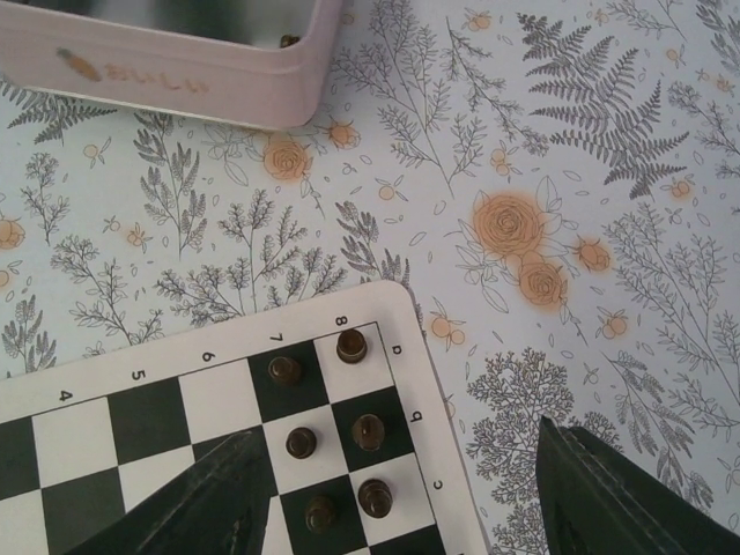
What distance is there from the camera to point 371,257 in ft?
0.969

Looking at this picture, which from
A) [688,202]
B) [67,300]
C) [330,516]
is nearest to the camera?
[330,516]

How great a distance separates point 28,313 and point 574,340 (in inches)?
12.08

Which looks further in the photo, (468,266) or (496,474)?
(468,266)

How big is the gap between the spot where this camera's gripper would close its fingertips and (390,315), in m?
0.191

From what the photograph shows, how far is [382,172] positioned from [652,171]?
0.180 meters

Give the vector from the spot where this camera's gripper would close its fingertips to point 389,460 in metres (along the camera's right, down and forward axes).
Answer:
(0.002, 0.063, 0.169)

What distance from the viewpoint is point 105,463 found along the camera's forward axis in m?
0.260

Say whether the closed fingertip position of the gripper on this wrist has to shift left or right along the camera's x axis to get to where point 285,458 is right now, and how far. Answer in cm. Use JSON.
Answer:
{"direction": "left", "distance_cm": 5.3}

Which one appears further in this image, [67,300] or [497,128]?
[497,128]

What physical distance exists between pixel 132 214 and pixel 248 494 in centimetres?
25.4

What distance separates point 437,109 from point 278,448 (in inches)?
9.01

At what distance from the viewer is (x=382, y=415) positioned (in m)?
0.270

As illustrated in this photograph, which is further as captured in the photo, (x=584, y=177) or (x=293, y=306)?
(x=584, y=177)

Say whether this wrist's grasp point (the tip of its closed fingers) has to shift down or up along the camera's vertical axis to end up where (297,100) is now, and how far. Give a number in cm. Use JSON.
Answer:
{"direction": "up", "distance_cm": 12.8}

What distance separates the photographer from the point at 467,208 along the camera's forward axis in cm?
30.6

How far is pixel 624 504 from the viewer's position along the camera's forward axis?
0.208 ft

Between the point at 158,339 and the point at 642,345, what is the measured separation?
10.95 inches

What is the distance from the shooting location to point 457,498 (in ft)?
0.850

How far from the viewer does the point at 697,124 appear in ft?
1.076

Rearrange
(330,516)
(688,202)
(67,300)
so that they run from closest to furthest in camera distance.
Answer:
(330,516), (67,300), (688,202)

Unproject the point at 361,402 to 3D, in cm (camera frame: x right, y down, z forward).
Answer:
(-0.4, 6.8, 27.1)

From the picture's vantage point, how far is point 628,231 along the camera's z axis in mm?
305

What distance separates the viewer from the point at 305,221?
30.0cm

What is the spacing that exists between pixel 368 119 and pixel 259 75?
9.1cm

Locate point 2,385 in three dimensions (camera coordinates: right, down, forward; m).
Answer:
(-0.191, 0.057, 0.270)

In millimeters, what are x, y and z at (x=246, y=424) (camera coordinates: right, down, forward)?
(-65, 78, 267)
